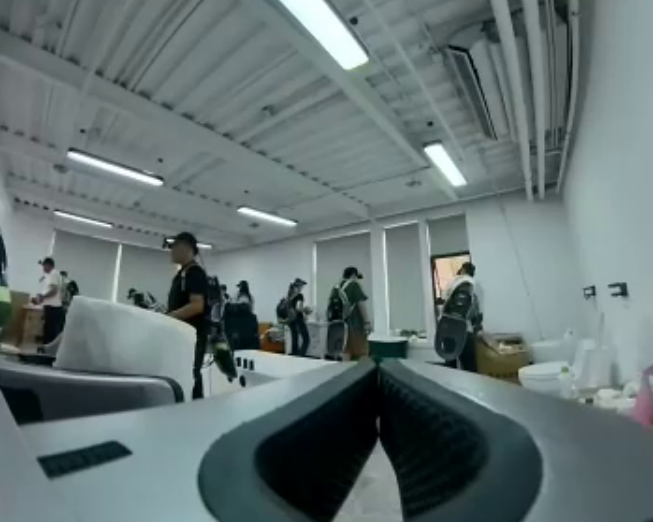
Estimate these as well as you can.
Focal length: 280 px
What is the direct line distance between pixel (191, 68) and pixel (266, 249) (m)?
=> approx 4.282 metres
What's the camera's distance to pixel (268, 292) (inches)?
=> I'd say 236.5 inches.
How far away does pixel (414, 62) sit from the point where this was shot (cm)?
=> Roughly 193.5 centimetres.
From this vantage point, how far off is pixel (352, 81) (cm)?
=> Maybe 203.3 centimetres.
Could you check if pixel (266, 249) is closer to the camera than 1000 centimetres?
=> yes
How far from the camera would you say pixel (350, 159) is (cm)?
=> About 369.9 centimetres from the camera.
